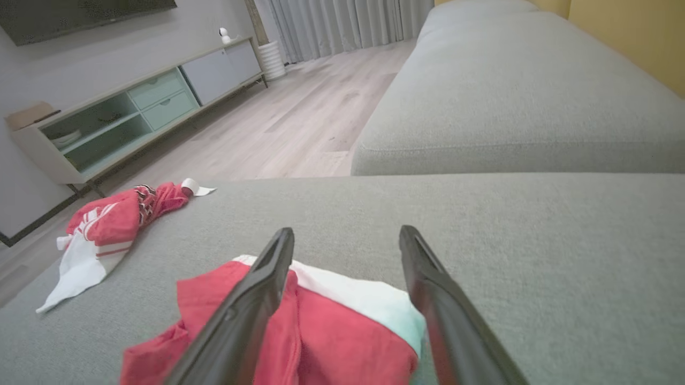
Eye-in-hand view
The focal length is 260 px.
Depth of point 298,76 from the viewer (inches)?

It's roughly 114.1 inches from the lens.

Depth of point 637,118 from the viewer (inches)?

It's roughly 13.9 inches from the lens.

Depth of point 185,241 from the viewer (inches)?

It's roughly 13.1 inches from the lens.

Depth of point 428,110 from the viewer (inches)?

It's roughly 19.8 inches from the lens.

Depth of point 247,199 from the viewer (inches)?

It's roughly 15.4 inches from the lens.

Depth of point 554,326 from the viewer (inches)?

It's roughly 6.2 inches from the lens.

